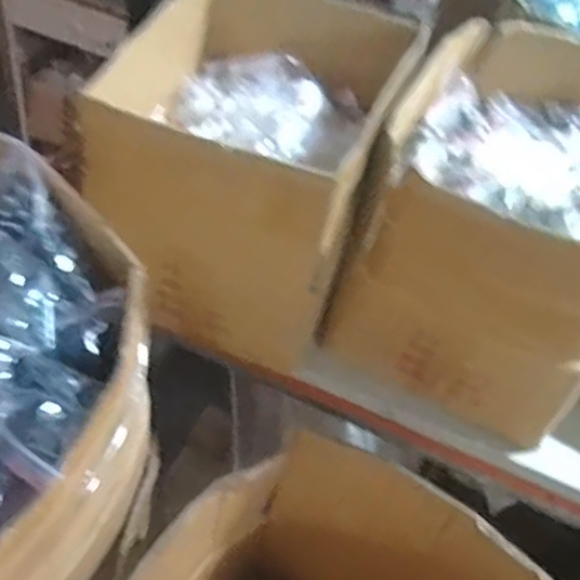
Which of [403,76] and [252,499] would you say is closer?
[403,76]

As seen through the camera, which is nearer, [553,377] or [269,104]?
[553,377]

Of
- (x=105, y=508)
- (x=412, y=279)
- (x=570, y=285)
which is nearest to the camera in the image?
(x=105, y=508)

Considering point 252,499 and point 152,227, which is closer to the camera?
point 152,227

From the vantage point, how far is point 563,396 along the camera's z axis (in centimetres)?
68.5

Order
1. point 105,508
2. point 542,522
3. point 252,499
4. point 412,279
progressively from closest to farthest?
point 105,508
point 412,279
point 252,499
point 542,522

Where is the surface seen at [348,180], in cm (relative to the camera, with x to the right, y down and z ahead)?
(4.7, -8.7, 61.9)

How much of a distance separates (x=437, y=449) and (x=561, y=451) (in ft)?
0.397

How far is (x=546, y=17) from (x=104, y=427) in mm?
671

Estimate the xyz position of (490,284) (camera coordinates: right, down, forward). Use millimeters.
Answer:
(173, -2, 650)

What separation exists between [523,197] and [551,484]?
28.6 cm

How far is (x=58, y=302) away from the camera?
529 millimetres

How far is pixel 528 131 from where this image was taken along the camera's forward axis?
2.702ft

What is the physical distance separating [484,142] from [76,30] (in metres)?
1.001

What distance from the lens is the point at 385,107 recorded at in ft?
2.227

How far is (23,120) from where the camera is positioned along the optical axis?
1.643 meters

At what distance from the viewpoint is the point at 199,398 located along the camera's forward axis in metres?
1.532

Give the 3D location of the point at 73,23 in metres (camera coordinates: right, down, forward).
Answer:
(-0.438, -0.525, 1.489)

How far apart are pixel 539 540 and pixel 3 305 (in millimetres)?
781

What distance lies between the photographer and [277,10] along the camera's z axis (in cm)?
91.3

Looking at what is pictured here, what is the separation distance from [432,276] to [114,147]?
0.992 ft

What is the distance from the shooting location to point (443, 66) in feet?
2.645

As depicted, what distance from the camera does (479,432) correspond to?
74.3 centimetres
